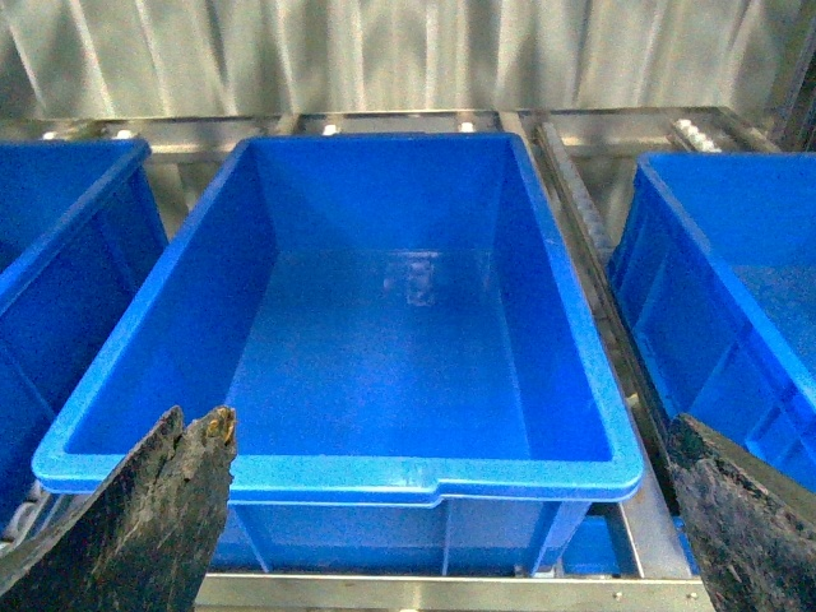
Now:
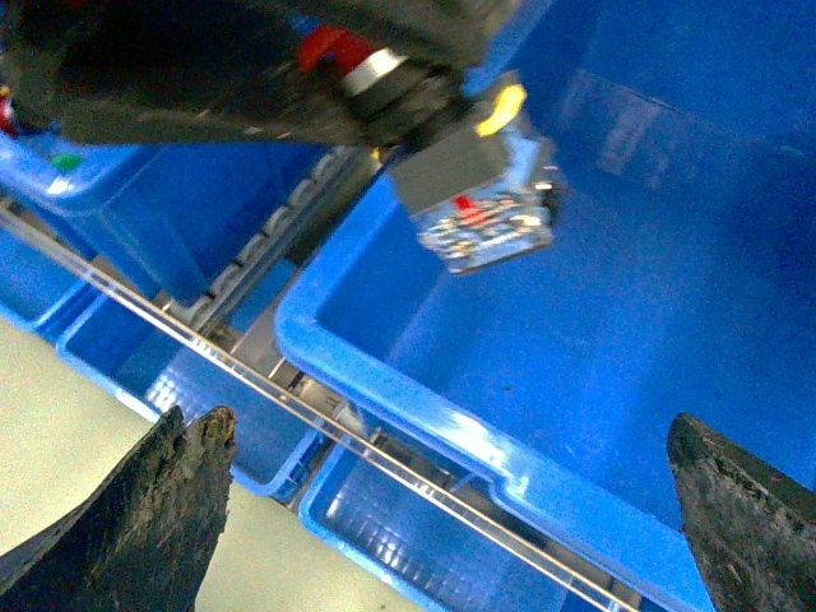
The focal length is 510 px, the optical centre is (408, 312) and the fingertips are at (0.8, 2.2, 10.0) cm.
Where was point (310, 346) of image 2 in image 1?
[62, 467]
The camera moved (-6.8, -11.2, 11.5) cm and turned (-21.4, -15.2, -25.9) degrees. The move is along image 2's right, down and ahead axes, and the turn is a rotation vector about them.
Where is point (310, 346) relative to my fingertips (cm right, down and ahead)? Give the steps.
In image 1: (62, 467)
Lens distortion: small
Corrected for the turn = (62, 467) rotated by (21.4, 15.2, 25.9) degrees = (240, 152)
Shift in y = 152 - 346 = -194 px
Pixels from centre = 152 - 312 = -160 px
Depth = (focal length × move down - pixels from centre × move ahead) / shift = (510 × (-11.2) - (-160) × 11.5) / (-194) = (-5712 - (-1840)) / (-194) = -3872 / (-194) = 20.0 cm
Right of the camera = (x - centre x) × depth / focal length = (310 - 408) × 20.0 / 510 = -3.8 cm
Down from the camera = (y - centre y) × depth / focal length = (346 - 312) × 20.0 / 510 = 1.3 cm
From the fingertips = (right, down, depth) - fingertips = (-3.8, 1.3, 20.0) - (0.8, 2.2, 10.0) = (-4.6, -0.9, 10.0) cm
Would the fingertips close on that exact spot? no
